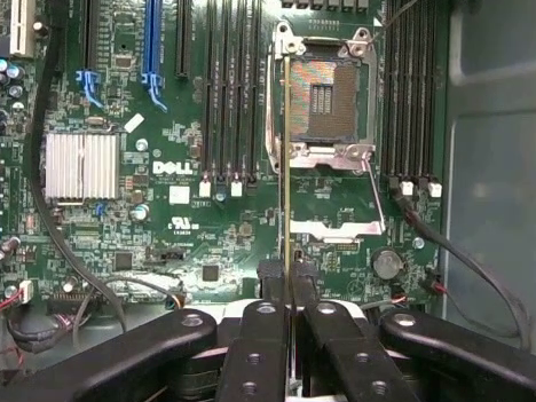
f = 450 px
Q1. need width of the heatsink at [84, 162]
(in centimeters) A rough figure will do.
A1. 5 cm.

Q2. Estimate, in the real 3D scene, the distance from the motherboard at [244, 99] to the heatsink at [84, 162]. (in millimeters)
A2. 113 mm.

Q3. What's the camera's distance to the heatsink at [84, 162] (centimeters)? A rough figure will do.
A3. 29 cm.

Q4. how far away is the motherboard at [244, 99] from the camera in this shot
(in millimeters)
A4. 307 mm.

